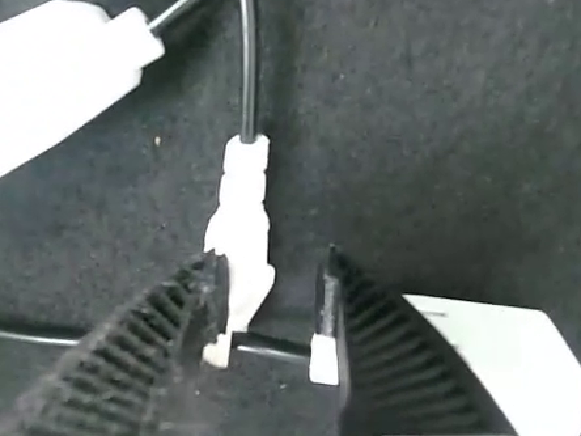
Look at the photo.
Depth-wise, the spot at pixel x=79, y=330 or the spot at pixel x=435, y=94: which comes first?
(A) the spot at pixel x=79, y=330
(B) the spot at pixel x=435, y=94
(B) the spot at pixel x=435, y=94

Guess how far the small white two-prong plug at x=238, y=228 is from the lens.
(A) 6.7 cm
(B) 3.5 cm
(C) 12.6 cm
(D) 23.9 cm
(C) 12.6 cm

Can you tell how far the spot at pixel x=229, y=220 is from the camera?
(A) 12.6 cm
(B) 2.8 cm
(C) 5.9 cm
(A) 12.6 cm

If you stretched a string from the spot at pixel x=567, y=269 straight to the small white two-prong plug at x=238, y=228, how long would it be?
(A) 7.5 cm
(B) 11.6 cm
(C) 4.8 cm
(A) 7.5 cm

How far away does the spot at pixel x=132, y=371 sit from the point where this was shot?
(A) 13.7 cm
(B) 9.6 cm
(B) 9.6 cm

What is the Euclidean distance between the spot at pixel x=79, y=330 and the spot at pixel x=229, y=220?
(A) 8.1 cm
(B) 5.3 cm
(B) 5.3 cm

